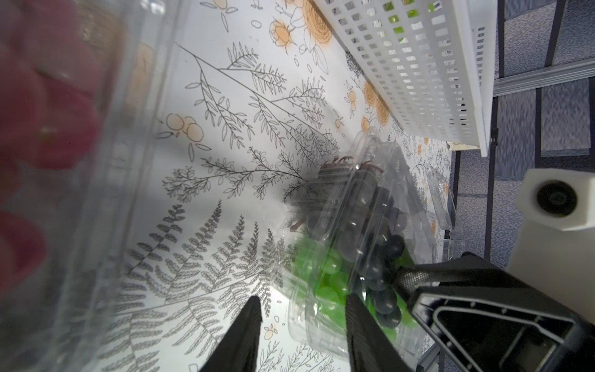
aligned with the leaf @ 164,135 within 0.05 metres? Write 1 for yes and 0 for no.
0
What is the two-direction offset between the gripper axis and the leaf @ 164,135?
left 0.070 metres, then up 0.061 metres
